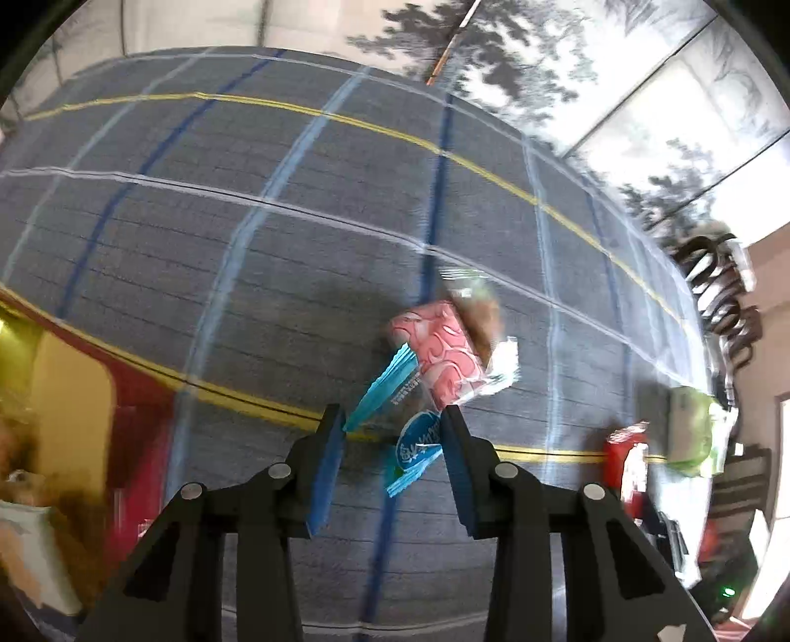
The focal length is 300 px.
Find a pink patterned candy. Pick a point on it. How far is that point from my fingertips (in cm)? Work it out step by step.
Where the fingertips would meet: pixel (393, 414), depth ≈ 13.1 cm
Pink patterned candy: pixel (451, 369), depth ≈ 13.2 cm
Ahead = object depth - fingertip depth = 13.2 - 13.1 = 0.1 cm
Right of the fingertips ≈ 2.5 cm
Down from the fingertips ≈ -2.0 cm
Total distance = √(ahead² + right² + down²) = √(0.1² + 2.5² + (-2.0)²) = 3.2 cm
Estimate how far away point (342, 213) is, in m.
0.17
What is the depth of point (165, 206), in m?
0.13
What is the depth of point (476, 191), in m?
0.22
